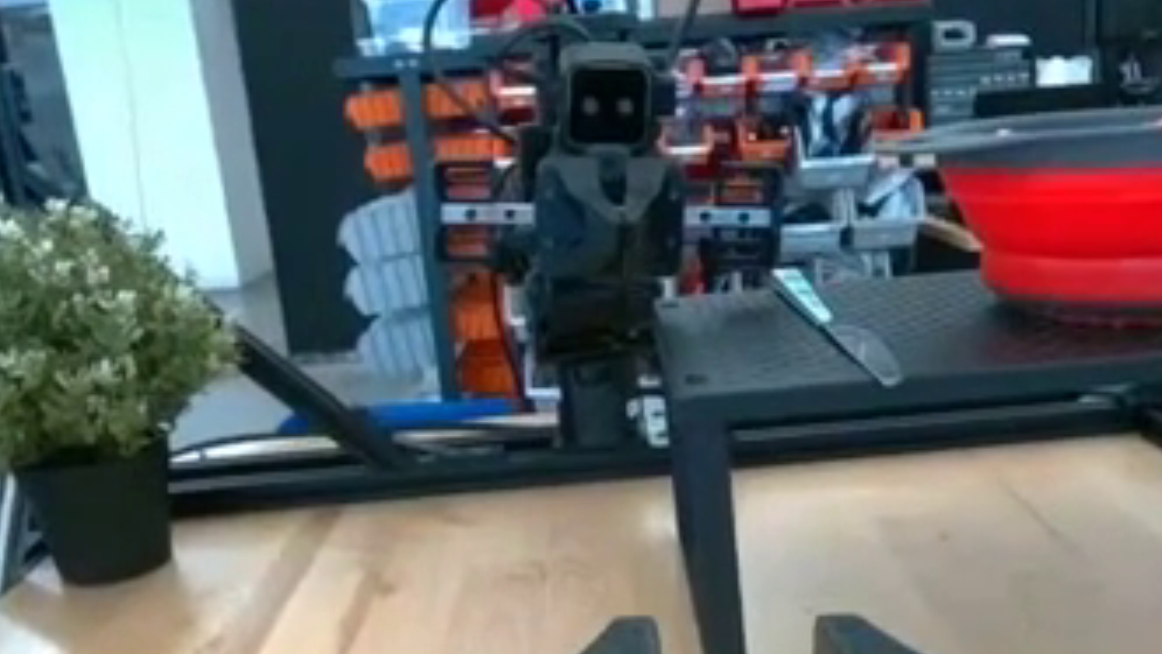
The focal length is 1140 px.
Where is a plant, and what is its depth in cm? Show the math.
Pixel: (61, 351)
Edges: (21, 468), (100, 207)
Span in pixels = √((100 - 21)² + (468 - 207)²) = 273 px
Actual span ≈ 15.1 cm
Depth = focal length × actual span / span in pixels = 1140 × 15.1 / 273 = 63.1 cm
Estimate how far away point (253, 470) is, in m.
0.798
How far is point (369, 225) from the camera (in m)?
2.859
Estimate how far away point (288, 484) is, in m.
0.764
